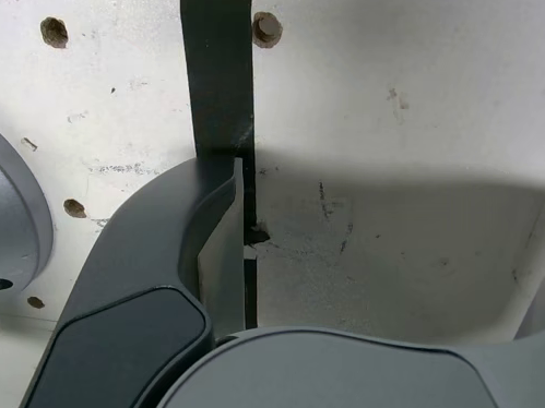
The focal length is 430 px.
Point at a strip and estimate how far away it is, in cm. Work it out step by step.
Pixel: (215, 72)
Edges: (193, 118), (253, 117)
Apparent span = √((253 - 193)² + (118 - 117)²) = 60 px
True span ≈ 1.8 cm
Depth = focal length · true span / apparent span = 430 · 1.8 / 60 = 12.9 cm
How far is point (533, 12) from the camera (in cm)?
9.9
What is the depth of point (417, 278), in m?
0.152
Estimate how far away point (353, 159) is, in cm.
12.9
